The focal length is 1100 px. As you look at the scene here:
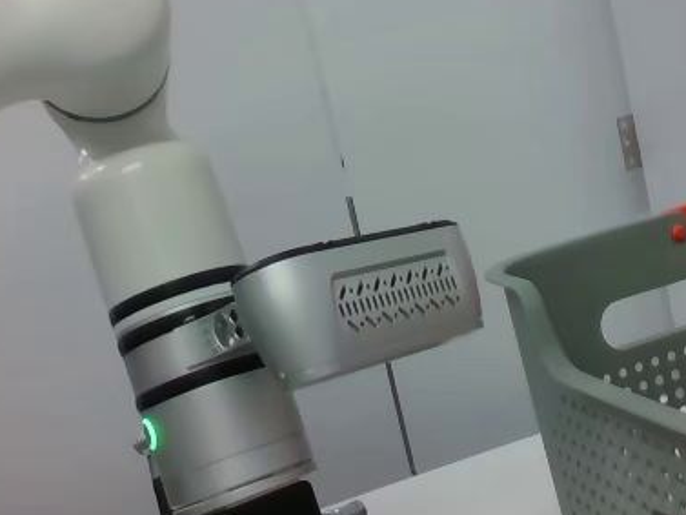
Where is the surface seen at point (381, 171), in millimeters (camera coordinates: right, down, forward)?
(33, -73, 938)

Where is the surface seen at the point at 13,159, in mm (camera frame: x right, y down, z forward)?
(-269, -81, 910)

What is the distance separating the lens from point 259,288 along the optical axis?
1.438 feet

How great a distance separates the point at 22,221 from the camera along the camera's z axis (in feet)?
3.01

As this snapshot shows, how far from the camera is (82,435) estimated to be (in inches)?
37.17

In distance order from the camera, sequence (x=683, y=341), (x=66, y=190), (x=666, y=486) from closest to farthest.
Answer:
(x=666, y=486) → (x=683, y=341) → (x=66, y=190)

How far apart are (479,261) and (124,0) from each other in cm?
55.7

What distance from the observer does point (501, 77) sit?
3.059 feet

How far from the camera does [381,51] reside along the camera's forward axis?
3.032 feet

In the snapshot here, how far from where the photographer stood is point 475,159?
94.2cm

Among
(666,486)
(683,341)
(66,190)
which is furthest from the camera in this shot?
(66,190)

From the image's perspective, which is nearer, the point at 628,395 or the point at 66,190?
the point at 628,395

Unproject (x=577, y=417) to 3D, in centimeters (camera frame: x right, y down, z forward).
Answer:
(10.2, 7.0, 48.3)

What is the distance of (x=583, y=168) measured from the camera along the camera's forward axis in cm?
94.6

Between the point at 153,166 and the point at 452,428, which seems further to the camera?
the point at 452,428

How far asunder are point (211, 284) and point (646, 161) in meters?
0.54

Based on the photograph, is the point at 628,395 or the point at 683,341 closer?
the point at 628,395

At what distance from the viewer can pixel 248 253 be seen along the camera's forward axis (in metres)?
0.94

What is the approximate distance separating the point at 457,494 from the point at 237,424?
0.40 metres

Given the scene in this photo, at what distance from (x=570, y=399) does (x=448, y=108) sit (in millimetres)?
491

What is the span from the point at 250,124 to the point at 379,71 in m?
0.12

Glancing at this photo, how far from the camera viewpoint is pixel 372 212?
94.2cm

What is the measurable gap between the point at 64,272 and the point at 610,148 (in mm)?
474
